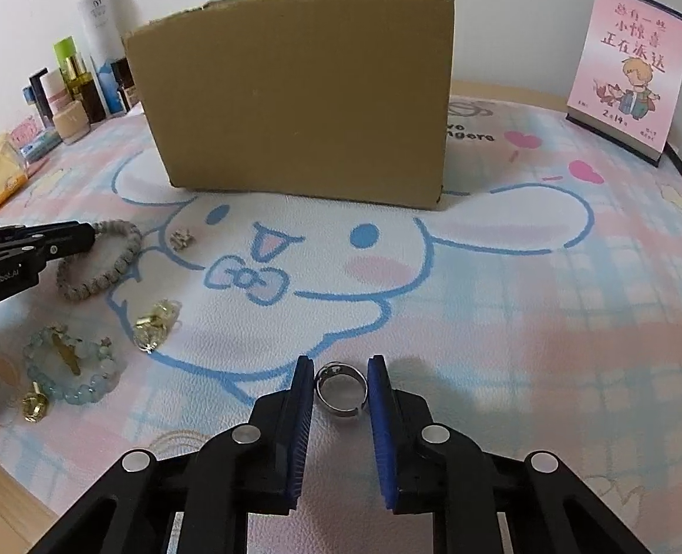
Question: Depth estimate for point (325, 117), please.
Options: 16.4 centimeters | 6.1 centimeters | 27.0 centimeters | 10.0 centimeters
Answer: 16.4 centimeters

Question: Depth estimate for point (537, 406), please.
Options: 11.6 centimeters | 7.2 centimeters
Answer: 11.6 centimeters

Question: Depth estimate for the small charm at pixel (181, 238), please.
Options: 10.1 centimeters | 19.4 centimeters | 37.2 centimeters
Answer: 19.4 centimeters

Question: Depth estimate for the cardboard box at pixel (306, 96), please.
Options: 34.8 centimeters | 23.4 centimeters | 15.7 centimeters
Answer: 15.7 centimeters

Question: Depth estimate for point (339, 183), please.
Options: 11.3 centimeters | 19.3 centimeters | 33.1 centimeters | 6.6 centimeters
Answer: 19.3 centimeters

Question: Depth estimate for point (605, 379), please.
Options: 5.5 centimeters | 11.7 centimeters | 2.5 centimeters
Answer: 11.7 centimeters

